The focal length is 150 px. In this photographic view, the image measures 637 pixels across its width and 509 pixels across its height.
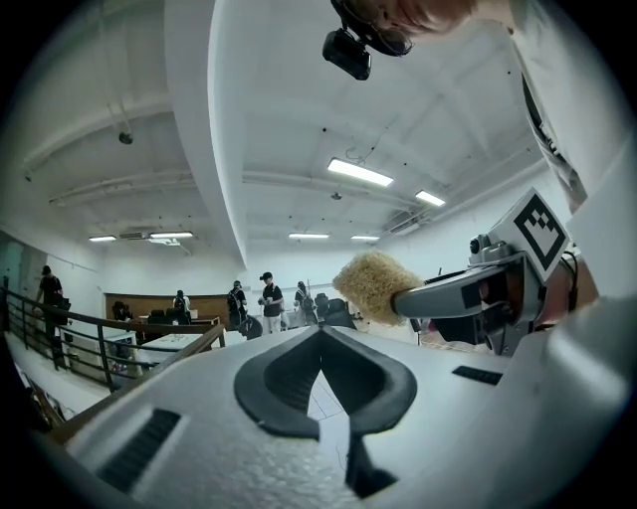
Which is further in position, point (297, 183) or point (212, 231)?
point (212, 231)

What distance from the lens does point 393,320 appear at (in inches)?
5.24

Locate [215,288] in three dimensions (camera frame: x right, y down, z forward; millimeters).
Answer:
(-3206, 1124, 4094)

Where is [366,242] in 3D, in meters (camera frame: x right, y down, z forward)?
(2.169, -0.486, 6.609)

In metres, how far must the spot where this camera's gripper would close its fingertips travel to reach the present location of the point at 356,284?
0.053

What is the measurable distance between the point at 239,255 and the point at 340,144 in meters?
2.904

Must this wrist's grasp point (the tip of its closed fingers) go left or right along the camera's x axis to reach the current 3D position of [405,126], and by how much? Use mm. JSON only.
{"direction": "right", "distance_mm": 1491}

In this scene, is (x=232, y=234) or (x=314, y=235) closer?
(x=232, y=234)

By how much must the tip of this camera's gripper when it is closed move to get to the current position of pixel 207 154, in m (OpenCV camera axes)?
(-0.736, -0.699, 0.640)

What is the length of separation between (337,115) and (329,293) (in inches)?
207.89

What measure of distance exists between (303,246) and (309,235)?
1379 mm

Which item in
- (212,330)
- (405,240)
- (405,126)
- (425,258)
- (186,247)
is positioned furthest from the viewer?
(405,240)

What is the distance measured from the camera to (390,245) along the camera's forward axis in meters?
6.174

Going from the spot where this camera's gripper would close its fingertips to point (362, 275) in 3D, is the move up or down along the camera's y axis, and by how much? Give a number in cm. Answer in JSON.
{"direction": "up", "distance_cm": 3.0}

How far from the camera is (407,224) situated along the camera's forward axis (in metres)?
4.922

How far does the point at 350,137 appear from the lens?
2.173 metres

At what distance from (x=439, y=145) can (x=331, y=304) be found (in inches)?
148.67

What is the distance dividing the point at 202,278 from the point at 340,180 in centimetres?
486.5

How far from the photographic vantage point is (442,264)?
13.927ft

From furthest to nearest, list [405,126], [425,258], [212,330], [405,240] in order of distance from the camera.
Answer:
[405,240] → [425,258] → [405,126] → [212,330]

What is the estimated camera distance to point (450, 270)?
3987 mm

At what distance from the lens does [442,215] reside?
394.2 centimetres

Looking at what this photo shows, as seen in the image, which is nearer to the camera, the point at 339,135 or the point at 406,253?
the point at 339,135

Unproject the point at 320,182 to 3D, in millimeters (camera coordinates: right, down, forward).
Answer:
(48, -1467, 2961)

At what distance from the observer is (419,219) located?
448.0 cm

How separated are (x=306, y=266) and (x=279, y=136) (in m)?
4.205

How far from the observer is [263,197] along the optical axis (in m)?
3.263
